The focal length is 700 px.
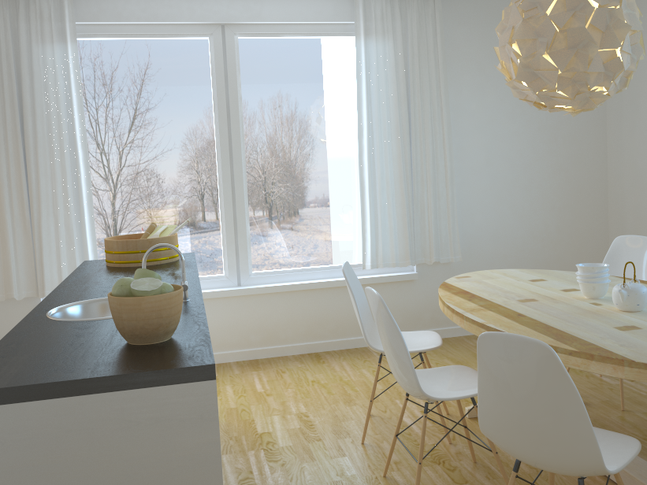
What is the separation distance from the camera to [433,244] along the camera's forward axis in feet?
17.4

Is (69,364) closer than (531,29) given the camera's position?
Yes

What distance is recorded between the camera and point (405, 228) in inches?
206

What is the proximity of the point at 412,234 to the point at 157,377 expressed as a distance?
3742 millimetres

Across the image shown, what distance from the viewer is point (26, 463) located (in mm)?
1652

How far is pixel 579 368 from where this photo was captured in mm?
2422

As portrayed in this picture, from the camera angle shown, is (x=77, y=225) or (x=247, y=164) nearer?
(x=77, y=225)

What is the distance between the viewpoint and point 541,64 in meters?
2.84

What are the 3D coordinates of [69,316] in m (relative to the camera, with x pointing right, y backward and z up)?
(-0.93, -2.59, -0.27)

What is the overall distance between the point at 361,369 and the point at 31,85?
293cm

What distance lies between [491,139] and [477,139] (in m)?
0.12

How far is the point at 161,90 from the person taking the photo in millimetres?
5002

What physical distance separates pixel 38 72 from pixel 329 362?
9.20ft

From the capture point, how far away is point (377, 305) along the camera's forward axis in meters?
2.82

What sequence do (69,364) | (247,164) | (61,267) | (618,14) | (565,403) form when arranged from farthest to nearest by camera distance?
(247,164)
(61,267)
(618,14)
(565,403)
(69,364)

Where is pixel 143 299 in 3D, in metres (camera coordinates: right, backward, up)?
(-0.48, -1.89, -0.15)

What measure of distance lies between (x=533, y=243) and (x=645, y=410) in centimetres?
206

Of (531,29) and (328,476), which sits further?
(328,476)

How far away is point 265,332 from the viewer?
524 cm

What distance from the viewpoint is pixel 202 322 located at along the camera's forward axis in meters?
2.19

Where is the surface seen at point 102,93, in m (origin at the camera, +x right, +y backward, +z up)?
(-1.55, -4.93, 1.05)

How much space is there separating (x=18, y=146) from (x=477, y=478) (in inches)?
140

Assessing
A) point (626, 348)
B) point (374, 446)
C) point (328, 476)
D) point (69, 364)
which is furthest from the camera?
point (374, 446)
